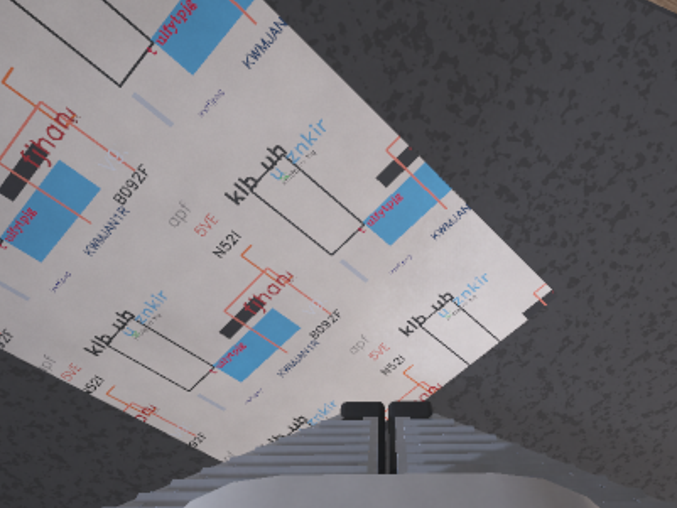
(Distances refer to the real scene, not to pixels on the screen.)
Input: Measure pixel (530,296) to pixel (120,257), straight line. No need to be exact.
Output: Looks like 20 cm.
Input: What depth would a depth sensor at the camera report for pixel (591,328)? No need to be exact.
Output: Looks like 31 cm.
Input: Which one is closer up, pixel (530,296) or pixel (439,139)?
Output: That would be pixel (439,139).
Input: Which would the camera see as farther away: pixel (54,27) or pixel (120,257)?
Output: That's pixel (120,257).
